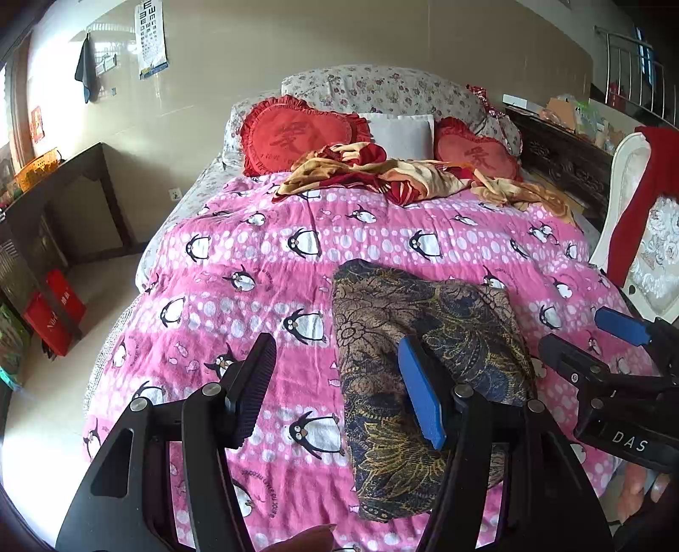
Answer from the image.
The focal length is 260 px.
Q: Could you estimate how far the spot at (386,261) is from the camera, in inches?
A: I'd estimate 15.2 inches.
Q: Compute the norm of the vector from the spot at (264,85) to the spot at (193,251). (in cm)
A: 100.6 centimetres or so.
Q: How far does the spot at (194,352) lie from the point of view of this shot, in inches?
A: I'd say 10.0 inches.
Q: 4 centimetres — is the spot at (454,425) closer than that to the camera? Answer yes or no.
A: No
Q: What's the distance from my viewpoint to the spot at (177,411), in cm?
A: The camera is 6.7 centimetres from the spot at (177,411).
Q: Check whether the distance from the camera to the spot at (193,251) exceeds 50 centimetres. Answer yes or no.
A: No
